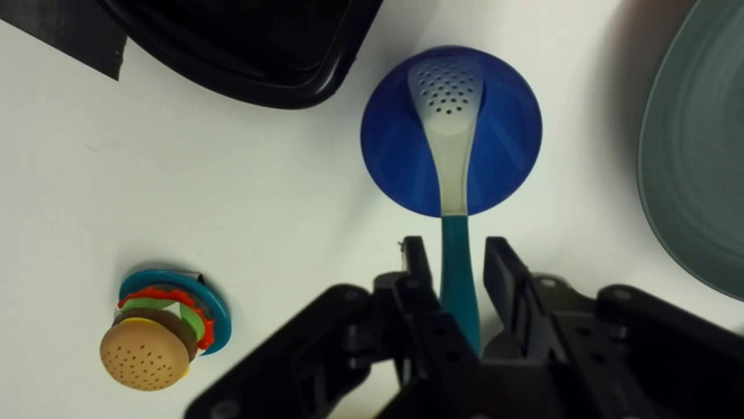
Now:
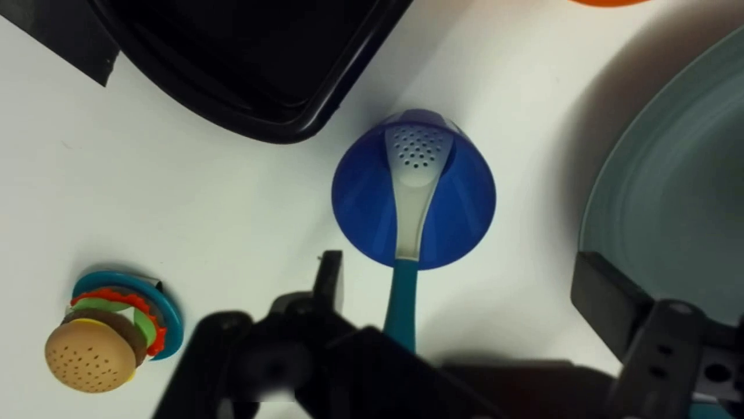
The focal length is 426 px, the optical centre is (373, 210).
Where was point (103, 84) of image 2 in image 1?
[116, 77]
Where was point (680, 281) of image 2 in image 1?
out of view
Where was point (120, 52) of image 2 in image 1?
[127, 39]
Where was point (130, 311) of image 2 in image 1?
[176, 306]
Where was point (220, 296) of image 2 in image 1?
[264, 284]
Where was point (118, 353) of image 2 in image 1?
[171, 349]
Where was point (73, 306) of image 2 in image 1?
[121, 308]
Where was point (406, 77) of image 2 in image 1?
[423, 17]
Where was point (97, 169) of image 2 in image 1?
[123, 167]
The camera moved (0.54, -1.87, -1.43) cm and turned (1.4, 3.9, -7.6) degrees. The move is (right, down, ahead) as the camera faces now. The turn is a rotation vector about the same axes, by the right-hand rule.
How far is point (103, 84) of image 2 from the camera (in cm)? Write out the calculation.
In image 1: (116, 77)
Lens distortion: small
Without the rotation = (116, 77) rotated by (-1.4, -3.9, 7.6) degrees = (98, 47)
Shift in y = 47 - 84 = -37 px
Pixels from centre = 47 - 210 = -163 px
Depth = (focal length * move down - pixels from centre * move ahead) / shift = (426 * (-1.87) - (-163) * (-1.43)) / (-37) = (-796.62 - 233.09) / (-37) = -1029.71 / (-37) = 27.8 cm
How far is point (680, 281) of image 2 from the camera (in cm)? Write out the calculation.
In image 1: out of view, so can't triangulate
Depth by eye ~ 30.4 cm
